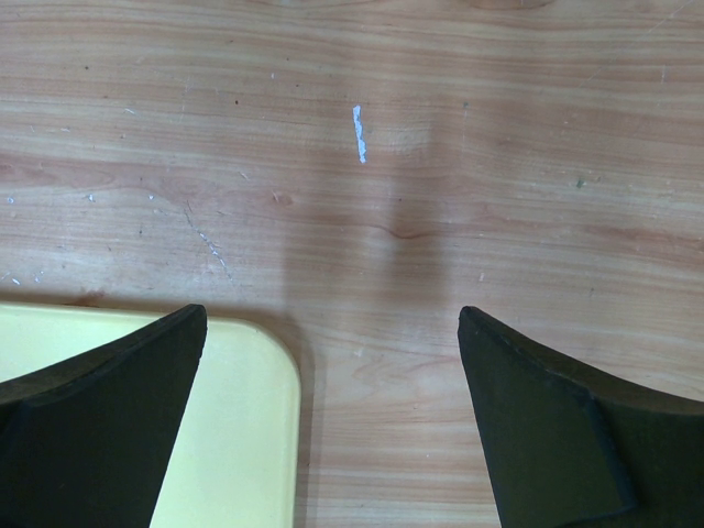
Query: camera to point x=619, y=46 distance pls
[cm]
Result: Around 19.3 cm
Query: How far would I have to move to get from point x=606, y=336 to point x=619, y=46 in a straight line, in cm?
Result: Around 13.8 cm
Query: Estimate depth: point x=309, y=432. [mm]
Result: Around 224 mm
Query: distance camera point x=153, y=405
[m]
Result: Around 0.112 m
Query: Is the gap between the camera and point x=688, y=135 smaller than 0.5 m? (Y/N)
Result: Y
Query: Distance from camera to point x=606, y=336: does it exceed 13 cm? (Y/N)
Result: Y
